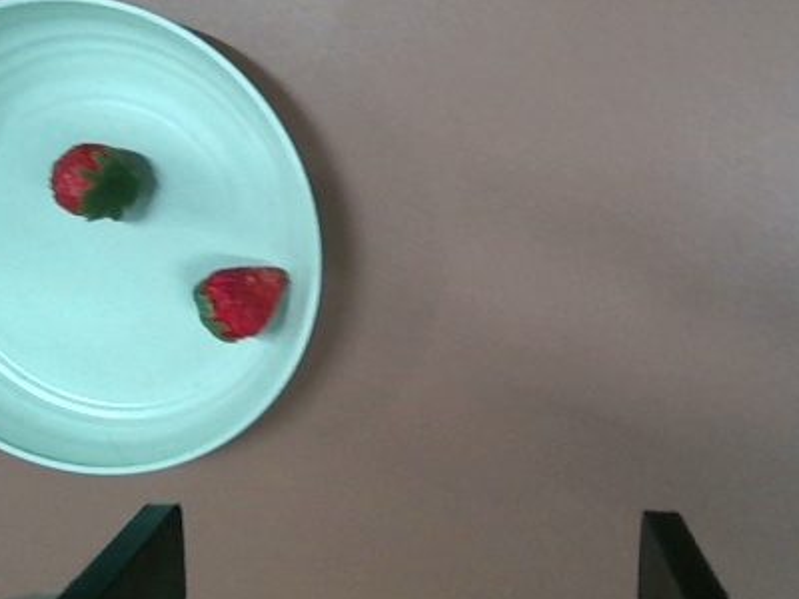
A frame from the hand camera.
Q: If I want the fingers aimed exactly at the pale green plate at (6,344), how do I shift them without going forward? (Unit: metres)
A: Roughly 0.193 metres left and 0.010 metres up.
Q: What forward advance puts the fingertips level with the pale green plate at (6,344)? (Unit: metres)
A: That'd be 0.180 metres.
